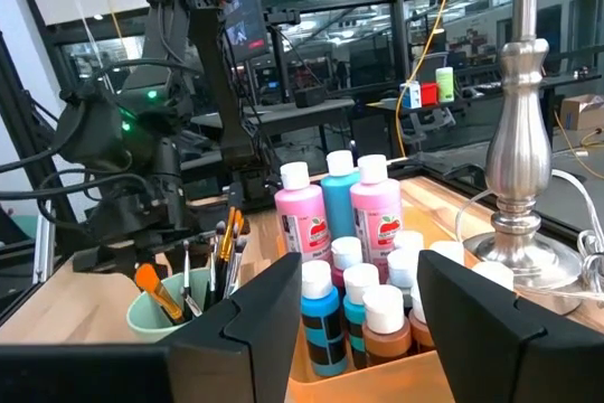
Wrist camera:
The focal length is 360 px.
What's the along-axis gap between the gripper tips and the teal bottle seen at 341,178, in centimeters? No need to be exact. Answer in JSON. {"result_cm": 27}
